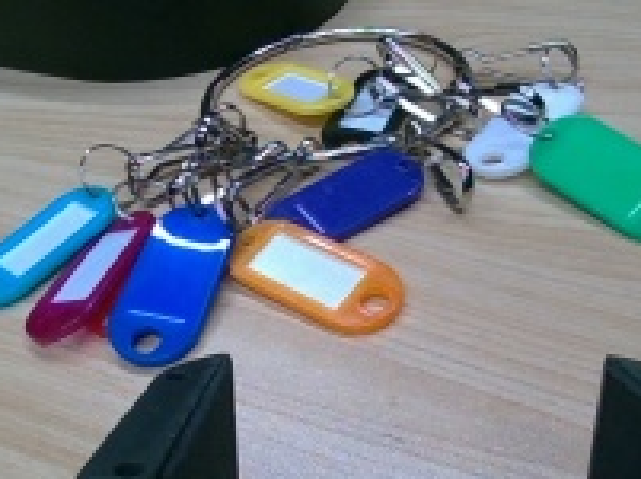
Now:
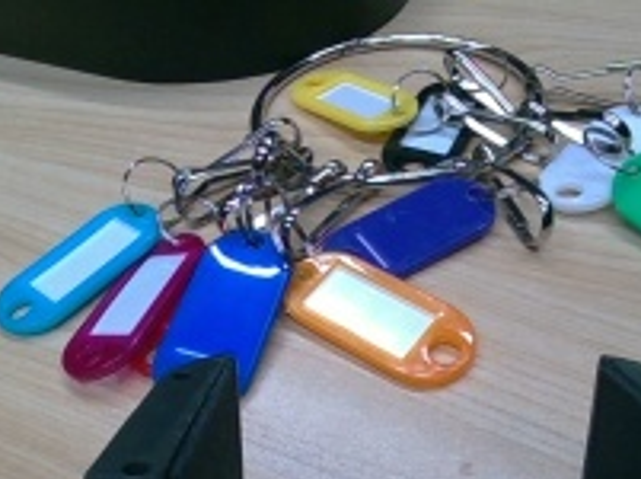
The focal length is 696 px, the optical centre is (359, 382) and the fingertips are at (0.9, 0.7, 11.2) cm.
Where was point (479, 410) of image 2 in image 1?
[406, 351]
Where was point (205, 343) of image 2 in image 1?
[155, 305]
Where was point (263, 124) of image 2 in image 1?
[211, 112]
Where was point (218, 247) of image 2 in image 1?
[167, 220]
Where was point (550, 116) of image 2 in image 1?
[476, 94]
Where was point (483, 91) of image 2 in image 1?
[414, 74]
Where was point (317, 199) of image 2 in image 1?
[260, 175]
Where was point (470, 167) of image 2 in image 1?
[401, 142]
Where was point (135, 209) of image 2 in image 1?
[91, 191]
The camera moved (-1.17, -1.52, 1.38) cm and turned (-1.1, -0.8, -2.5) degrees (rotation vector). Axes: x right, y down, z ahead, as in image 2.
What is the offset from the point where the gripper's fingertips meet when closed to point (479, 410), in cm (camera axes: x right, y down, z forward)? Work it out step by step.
In image 1: (406, 351)
Lens distortion: small
Without the rotation = (406, 351) rotated by (1.1, 0.8, 2.5) degrees = (417, 340)
Shift in y = 340 - 410 = -70 px
Pixels from centre = 340 - 382 = -42 px
Depth = (focal length * move down - pixels from centre * move ahead) / shift = (696 * (-1.52) - (-42) * 1.38) / (-70) = (-1057.92 - (-57.96)) / (-70) = -999.96 / (-70) = 14.3 cm
Right of the camera = (x - centre x) * depth / focal length = (479 - 359) * 14.3 / 696 = 2.5 cm
Down from the camera = (y - centre y) * depth / focal length = (410 - 382) * 14.3 / 696 = 0.6 cm
Offset = (right, down, depth) - fingertips = (2.5, 0.6, 14.3) - (0.9, 0.7, 11.2) = (1.6, -0.1, 3.1) cm
Would the fingertips close on that exact spot? no
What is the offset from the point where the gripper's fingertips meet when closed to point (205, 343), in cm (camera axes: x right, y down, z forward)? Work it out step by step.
In image 1: (155, 305)
Lens distortion: small
Without the rotation = (155, 305) rotated by (1.1, 0.8, 2.5) degrees = (169, 283)
Shift in y = 283 - 343 = -60 px
Pixels from centre = 283 - 382 = -99 px
Depth = (focal length * move down - pixels from centre * move ahead) / shift = (696 * (-1.52) - (-99) * 1.38) / (-60) = (-1057.92 - (-136.62)) / (-60) = -921.3 / (-60) = 15.4 cm
Right of the camera = (x - centre x) * depth / focal length = (205 - 359) * 15.4 / 696 = -3.4 cm
Down from the camera = (y - centre y) * depth / focal length = (343 - 382) * 15.4 / 696 = -0.9 cm
Offset = (right, down, depth) - fingertips = (-3.4, -0.9, 15.4) - (0.9, 0.7, 11.2) = (-4.3, -1.6, 4.2) cm
Would the fingertips close on that exact spot? no
